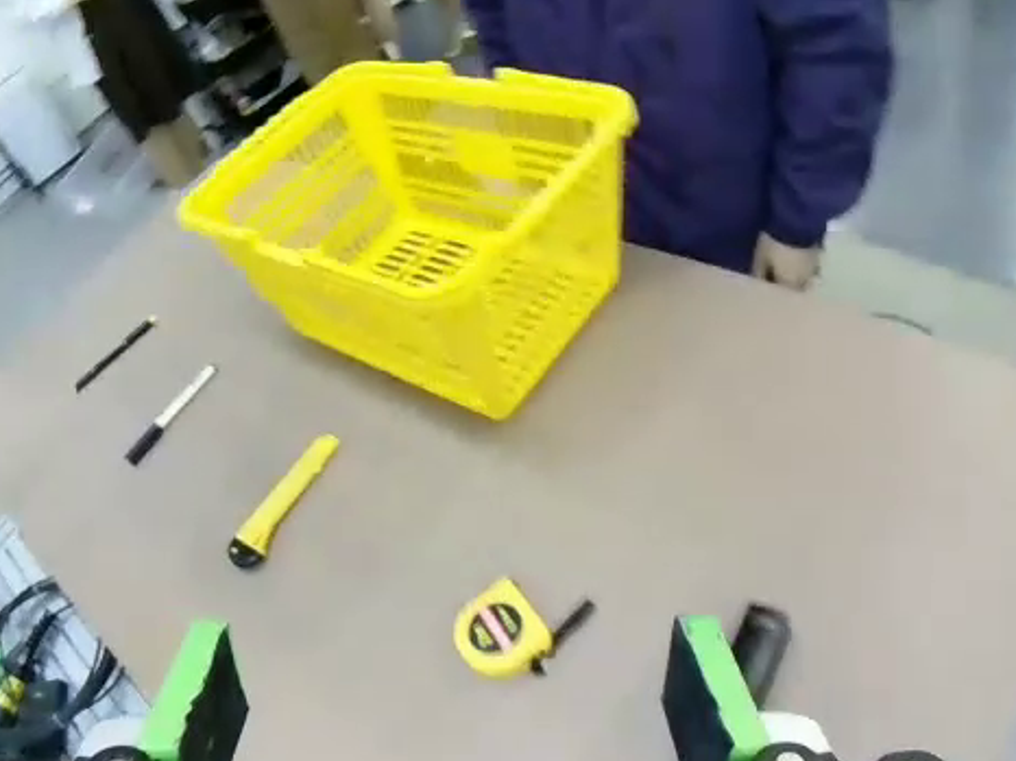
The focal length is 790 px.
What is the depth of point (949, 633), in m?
0.401
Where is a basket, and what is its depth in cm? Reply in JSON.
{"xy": [421, 212], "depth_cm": 83.6}
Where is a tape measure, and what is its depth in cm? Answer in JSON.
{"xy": [502, 637], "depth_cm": 53.3}
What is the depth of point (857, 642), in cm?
43.0
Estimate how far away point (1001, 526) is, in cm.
41.9
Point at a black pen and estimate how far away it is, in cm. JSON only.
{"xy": [90, 376], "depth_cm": 102.4}
